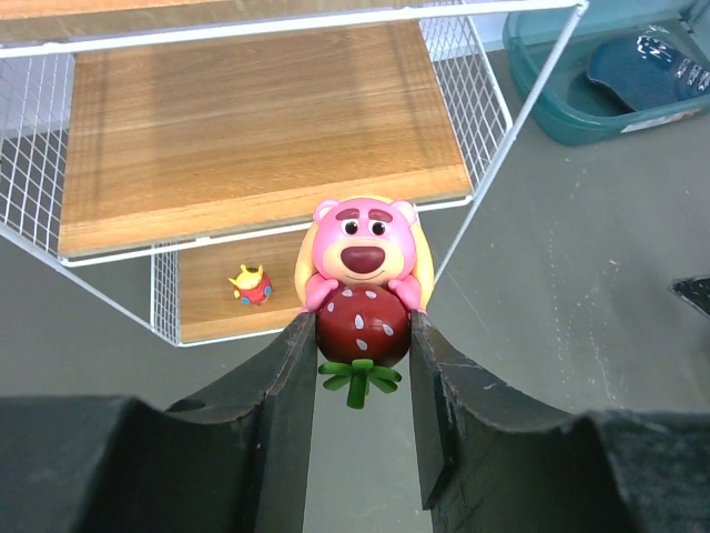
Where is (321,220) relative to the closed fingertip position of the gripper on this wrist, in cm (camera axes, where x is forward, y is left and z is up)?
(0.7, 1.5, 3.6)

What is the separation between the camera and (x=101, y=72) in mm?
350

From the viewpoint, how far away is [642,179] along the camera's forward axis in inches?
24.44

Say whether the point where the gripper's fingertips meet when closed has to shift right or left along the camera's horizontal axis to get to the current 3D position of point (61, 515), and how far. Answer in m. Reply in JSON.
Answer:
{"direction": "left", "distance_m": 0.023}

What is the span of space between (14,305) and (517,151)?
27.60 inches

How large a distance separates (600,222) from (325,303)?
56.8cm

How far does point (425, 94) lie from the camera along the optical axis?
0.344m

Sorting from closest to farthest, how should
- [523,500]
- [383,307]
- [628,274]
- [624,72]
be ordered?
[523,500], [383,307], [628,274], [624,72]

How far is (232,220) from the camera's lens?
30.1 centimetres

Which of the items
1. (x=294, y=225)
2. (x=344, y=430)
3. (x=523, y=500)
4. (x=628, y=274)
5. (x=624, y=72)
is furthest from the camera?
(x=624, y=72)

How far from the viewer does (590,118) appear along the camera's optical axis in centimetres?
55.9

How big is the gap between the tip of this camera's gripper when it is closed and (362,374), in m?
0.021

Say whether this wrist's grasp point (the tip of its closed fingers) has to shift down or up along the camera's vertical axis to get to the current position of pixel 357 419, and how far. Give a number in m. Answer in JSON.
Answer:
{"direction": "down", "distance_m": 0.153}

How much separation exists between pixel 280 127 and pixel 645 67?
0.644 metres

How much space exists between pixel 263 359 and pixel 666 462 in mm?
84

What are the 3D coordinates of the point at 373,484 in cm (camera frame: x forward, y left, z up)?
(46.6, -1.4, -23.5)

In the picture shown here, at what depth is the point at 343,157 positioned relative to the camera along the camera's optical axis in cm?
32.1

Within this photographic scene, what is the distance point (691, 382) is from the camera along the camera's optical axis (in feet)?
1.686

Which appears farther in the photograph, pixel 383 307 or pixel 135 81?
pixel 135 81

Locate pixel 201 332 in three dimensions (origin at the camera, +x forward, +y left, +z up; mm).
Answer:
(512, 189, -77)

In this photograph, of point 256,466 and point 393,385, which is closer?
point 256,466

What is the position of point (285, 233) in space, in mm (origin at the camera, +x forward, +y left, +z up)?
(562, 97, 43)

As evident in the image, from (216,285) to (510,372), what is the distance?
1.217 ft

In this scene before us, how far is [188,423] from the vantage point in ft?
0.140

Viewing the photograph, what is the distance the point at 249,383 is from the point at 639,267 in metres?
0.622

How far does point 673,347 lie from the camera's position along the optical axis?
53.0 cm

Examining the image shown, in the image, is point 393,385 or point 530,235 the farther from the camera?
point 530,235
